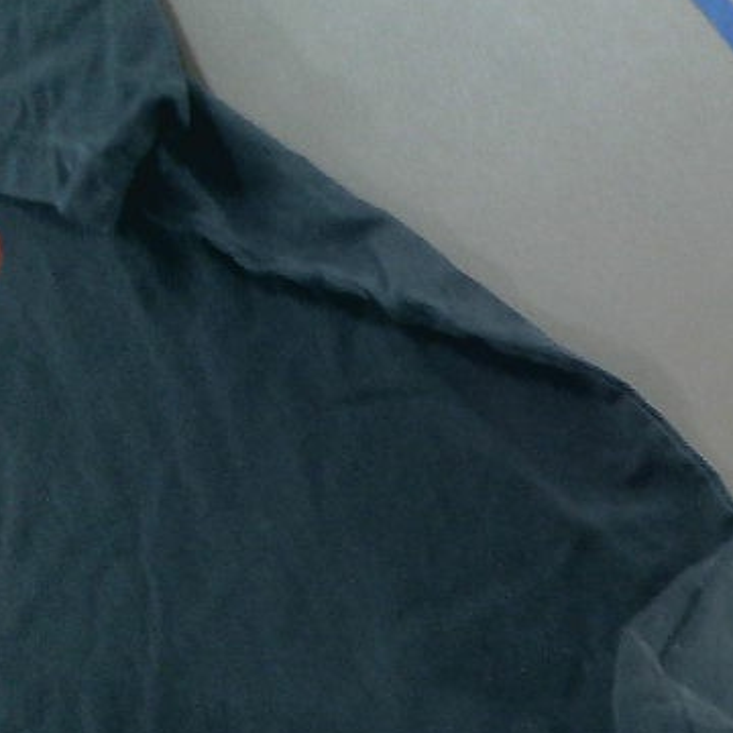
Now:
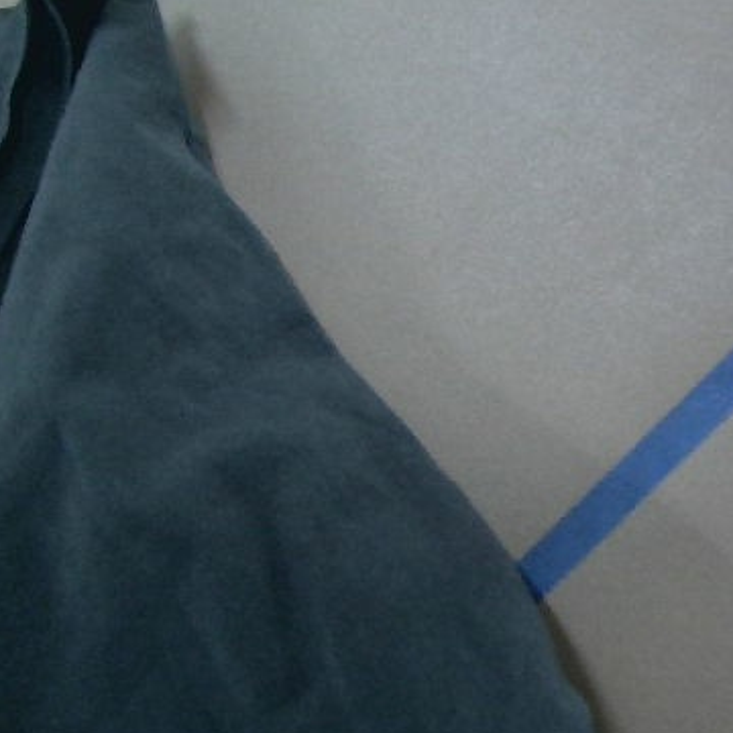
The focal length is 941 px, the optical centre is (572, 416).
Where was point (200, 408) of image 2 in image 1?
out of view
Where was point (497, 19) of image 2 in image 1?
out of view
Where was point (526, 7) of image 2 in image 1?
out of view
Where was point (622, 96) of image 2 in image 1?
out of view
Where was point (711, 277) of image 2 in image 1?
out of view
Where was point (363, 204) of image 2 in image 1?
out of view
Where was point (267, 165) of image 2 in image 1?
out of view
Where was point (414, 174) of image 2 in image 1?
out of view
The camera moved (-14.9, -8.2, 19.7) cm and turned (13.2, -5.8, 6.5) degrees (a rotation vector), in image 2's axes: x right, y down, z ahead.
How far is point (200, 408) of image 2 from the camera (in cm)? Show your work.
Match in image 1: out of view, so can't triangulate
Depth by eye ≈ 21.0 cm
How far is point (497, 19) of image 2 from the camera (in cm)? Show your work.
Match in image 1: out of view, so can't triangulate
Depth by eye ≈ 25.0 cm
